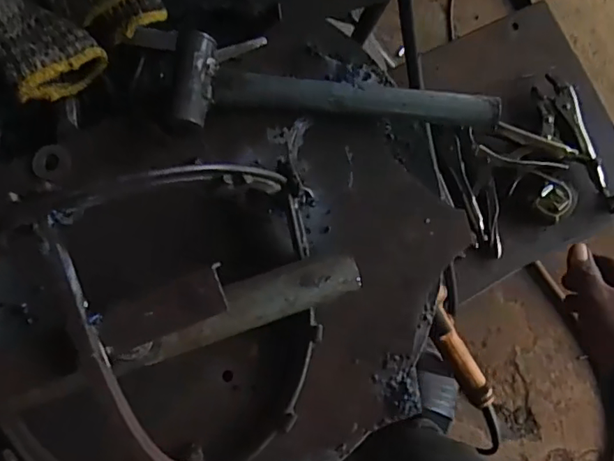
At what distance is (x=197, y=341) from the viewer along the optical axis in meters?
0.359

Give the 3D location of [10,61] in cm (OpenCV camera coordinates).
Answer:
(-20.3, -11.6, 38.9)

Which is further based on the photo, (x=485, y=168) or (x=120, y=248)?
(x=485, y=168)

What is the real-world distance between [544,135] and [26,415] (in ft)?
2.149

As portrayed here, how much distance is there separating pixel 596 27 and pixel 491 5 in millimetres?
278

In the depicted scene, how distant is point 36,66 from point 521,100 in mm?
595

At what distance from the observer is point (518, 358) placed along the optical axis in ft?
3.850

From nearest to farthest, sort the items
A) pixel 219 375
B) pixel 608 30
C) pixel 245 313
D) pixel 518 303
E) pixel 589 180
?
pixel 245 313 < pixel 219 375 < pixel 589 180 < pixel 518 303 < pixel 608 30

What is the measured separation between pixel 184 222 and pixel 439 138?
0.418m

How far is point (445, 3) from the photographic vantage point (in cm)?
141.2

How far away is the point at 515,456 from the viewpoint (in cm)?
114.1

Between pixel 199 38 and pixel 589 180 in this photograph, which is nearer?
pixel 199 38

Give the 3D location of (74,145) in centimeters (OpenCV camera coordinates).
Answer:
(-18.6, -6.8, 45.0)

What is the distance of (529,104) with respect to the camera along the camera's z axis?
731mm

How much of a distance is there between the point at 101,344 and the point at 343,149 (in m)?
0.223

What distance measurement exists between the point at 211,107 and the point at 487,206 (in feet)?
1.401

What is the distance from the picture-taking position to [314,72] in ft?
1.427

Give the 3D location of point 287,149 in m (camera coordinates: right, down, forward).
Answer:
(-0.015, -0.063, 0.429)

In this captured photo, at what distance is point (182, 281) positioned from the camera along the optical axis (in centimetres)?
30.0

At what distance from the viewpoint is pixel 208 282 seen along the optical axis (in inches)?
11.79

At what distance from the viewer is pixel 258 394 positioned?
0.387m

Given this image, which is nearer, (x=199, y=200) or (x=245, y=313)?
(x=245, y=313)

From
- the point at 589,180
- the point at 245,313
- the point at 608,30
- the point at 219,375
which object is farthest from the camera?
the point at 608,30
